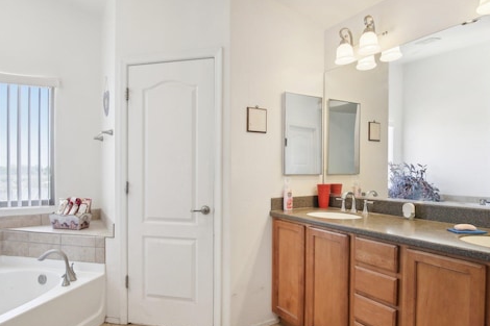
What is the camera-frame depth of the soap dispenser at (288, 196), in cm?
240.2
